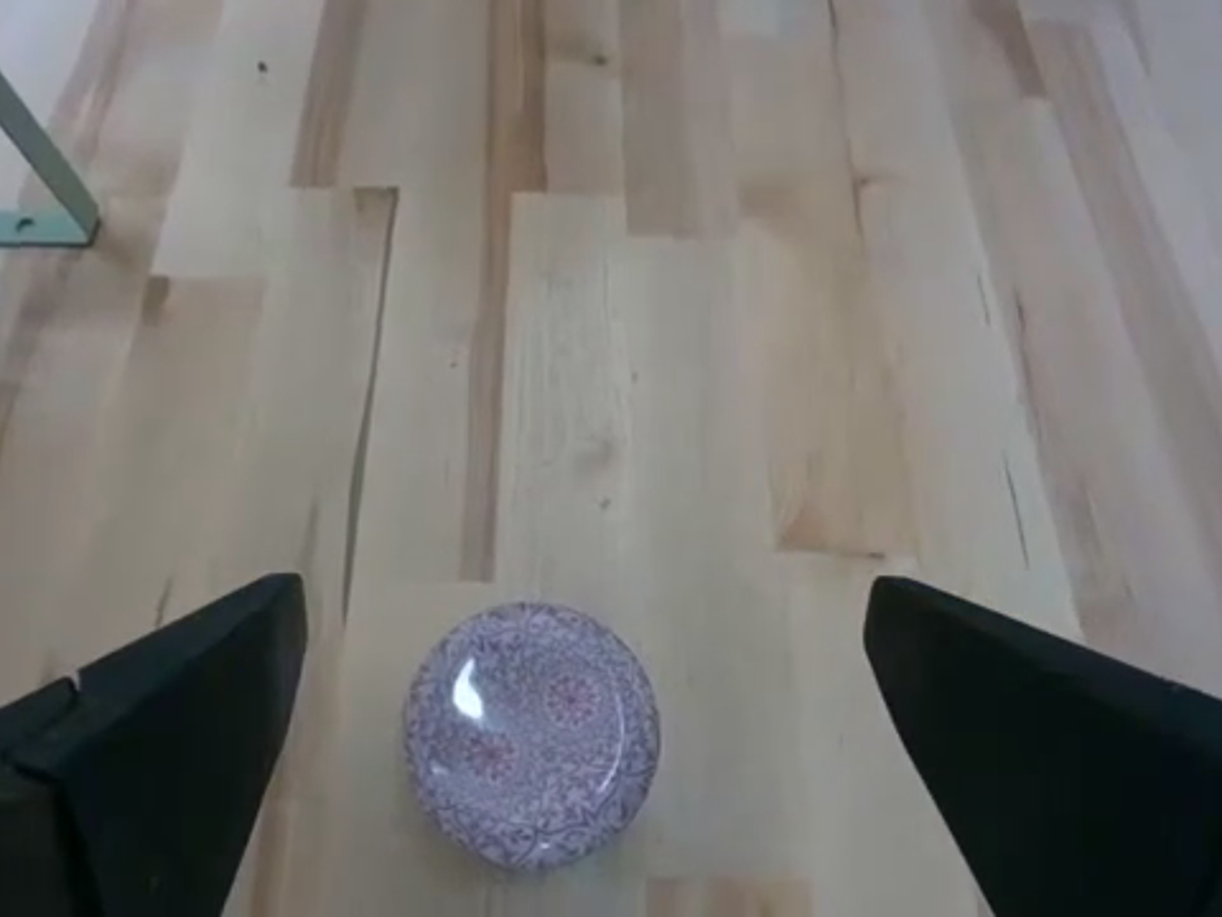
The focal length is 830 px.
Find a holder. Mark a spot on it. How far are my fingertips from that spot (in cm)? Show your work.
Where the fingertips would meet: at (593, 610), depth ≈ 11.0 cm
Holder: at (530, 729), depth ≈ 19.4 cm
Forward = object depth - fingertip depth = 19.4 - 11.0 = 8.4 cm
Right of the fingertips ≈ -0.7 cm
Down from the fingertips ≈ 4.3 cm
Total distance = √(forward² + right² + down²) = √(8.4² + (-0.7)² + 4.3²) = 9.5 cm
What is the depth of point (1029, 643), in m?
0.08
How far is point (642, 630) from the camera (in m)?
0.24
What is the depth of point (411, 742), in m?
0.19
